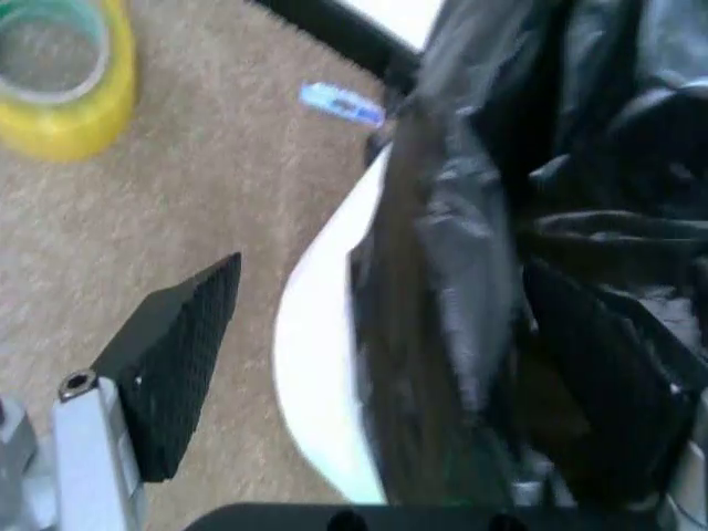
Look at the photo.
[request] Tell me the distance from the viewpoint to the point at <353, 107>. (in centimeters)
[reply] 43.9 cm
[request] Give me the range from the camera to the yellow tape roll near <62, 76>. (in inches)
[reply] 12.1 in
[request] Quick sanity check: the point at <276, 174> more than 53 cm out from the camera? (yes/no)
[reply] No
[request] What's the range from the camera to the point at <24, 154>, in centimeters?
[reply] 28.9 cm
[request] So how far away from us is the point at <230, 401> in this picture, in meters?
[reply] 0.324 m
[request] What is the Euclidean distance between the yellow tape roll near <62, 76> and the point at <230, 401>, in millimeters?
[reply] 258 mm
